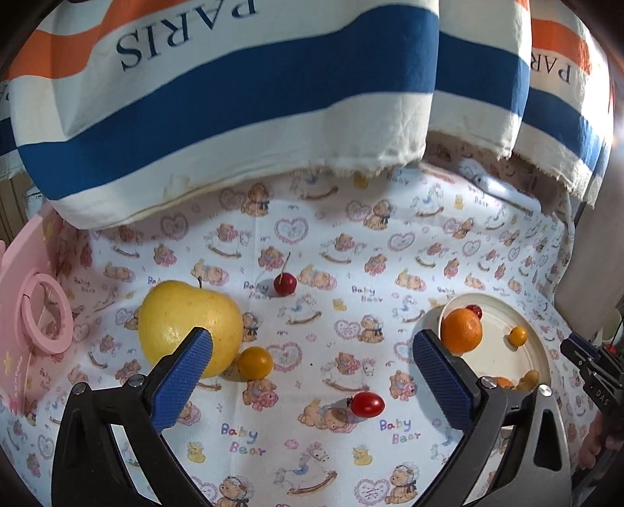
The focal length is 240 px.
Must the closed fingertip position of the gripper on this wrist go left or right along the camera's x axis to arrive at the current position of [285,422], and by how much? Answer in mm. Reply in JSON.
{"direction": "left", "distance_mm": 20}

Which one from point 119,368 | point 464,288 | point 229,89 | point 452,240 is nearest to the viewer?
point 229,89

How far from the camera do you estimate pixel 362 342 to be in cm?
23.2

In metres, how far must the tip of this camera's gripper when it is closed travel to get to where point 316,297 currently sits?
0.15

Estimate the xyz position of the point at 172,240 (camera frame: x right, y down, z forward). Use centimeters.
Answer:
(-15.6, -2.3, 23.8)

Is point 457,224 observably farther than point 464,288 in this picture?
No

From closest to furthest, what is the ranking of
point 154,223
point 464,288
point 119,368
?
point 119,368, point 154,223, point 464,288

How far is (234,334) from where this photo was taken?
164 mm

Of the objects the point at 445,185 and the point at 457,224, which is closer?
the point at 445,185

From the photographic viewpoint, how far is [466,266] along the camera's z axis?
0.32 m

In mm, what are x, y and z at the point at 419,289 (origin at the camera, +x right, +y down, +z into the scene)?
(150, 40, 304)

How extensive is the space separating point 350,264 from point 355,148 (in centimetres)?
17.8

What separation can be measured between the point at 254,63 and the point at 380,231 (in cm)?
21.1

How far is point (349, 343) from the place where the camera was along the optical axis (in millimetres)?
231

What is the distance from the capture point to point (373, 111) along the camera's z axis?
0.381 feet

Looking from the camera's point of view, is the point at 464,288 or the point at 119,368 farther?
the point at 464,288

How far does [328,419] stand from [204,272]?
0.697 ft

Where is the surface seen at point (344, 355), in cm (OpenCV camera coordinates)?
(3.3, 9.2, 21.9)

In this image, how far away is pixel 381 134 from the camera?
12.2cm

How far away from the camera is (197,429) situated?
14.1 cm

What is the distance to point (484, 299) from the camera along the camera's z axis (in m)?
0.27

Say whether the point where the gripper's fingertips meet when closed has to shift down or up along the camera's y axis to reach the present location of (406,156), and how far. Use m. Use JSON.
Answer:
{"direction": "up", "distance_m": 0.101}

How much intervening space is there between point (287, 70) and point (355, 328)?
24.7 cm

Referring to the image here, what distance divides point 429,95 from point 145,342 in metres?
0.25

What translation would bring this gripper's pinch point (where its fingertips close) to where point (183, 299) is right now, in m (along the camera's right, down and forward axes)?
(-0.087, -0.008, 0.015)

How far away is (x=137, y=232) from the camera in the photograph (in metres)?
0.23

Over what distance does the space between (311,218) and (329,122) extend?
118 millimetres
